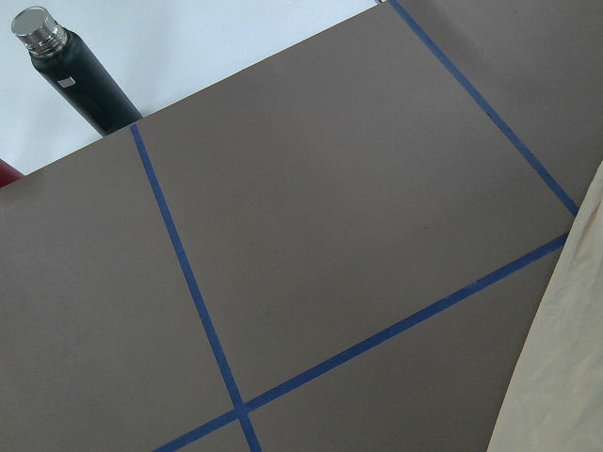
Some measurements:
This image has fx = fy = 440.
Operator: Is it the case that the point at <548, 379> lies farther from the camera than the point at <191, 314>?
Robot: No.
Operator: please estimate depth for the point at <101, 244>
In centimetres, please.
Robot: 53.3 centimetres.
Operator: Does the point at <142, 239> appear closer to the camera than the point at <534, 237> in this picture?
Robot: No.
